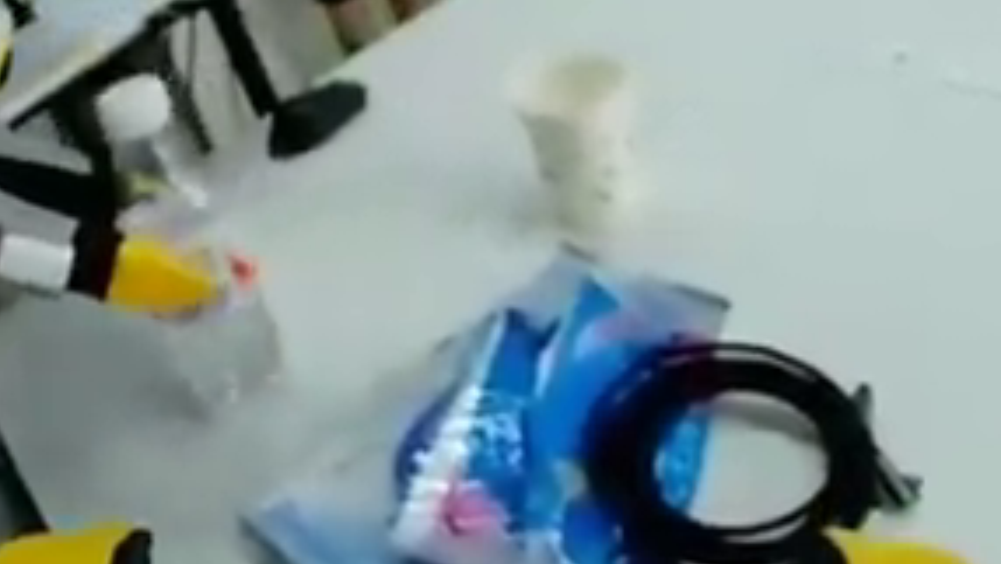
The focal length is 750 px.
### So how far away from us is the packet at <474, 471> in this picture (inches)? Answer in JSON.
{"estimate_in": 11.0}

### Can you see whether the cup at <579, 141> or the bottle at <194, 310> is farther from the camera? Answer in JSON.
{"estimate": "cup"}

### Does the cup at <579, 141> measure wider than 3.8 in across? Answer in JSON.
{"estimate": false}

### Please tell me how long the cup at <579, 141> is. [inches] Answer in JSON.
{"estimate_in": 3.9}

